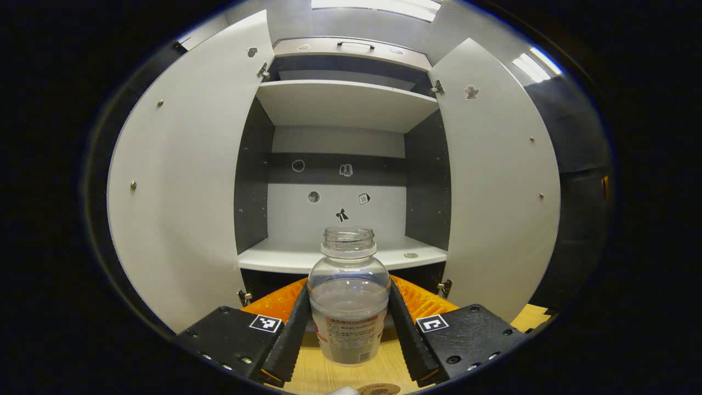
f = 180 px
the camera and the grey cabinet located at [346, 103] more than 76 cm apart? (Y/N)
N
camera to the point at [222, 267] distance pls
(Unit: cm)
The camera is 21 cm from the point at [222, 267].
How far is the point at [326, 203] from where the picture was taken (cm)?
The depth is 57 cm.
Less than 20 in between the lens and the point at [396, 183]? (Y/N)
N
